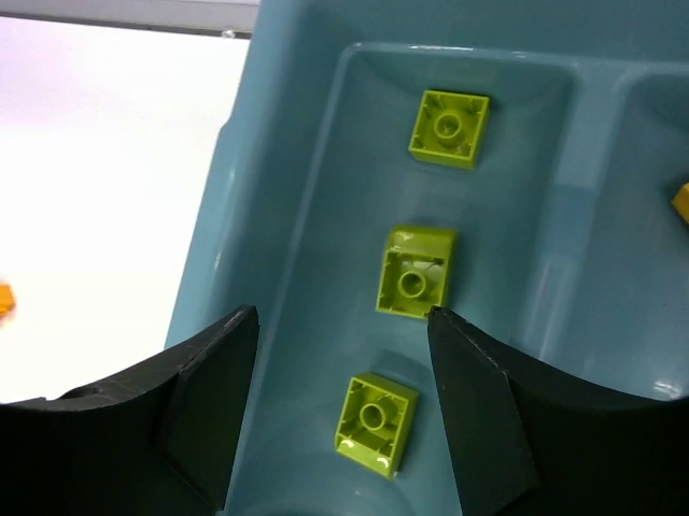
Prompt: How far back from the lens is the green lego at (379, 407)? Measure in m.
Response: Approximately 0.206 metres.

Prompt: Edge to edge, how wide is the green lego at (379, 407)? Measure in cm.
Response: 3.4 centimetres, roughly.

